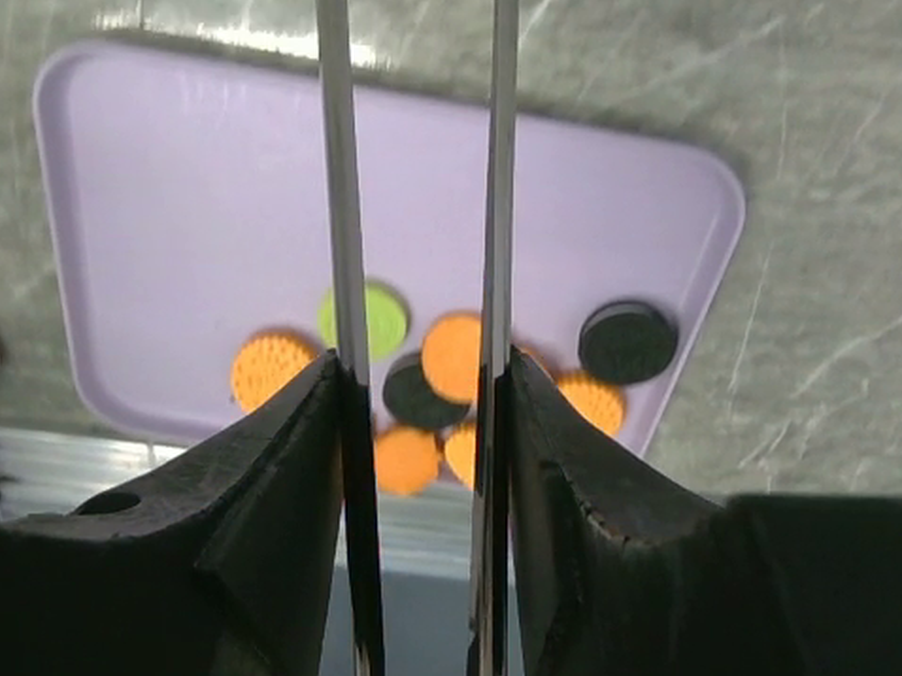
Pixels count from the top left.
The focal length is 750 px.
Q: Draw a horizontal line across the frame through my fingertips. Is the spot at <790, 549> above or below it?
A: below
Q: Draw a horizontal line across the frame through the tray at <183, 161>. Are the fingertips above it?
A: no
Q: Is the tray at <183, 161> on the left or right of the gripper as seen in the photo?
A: left
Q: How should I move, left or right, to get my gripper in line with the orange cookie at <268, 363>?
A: left
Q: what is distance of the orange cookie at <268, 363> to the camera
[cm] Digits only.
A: 37.3
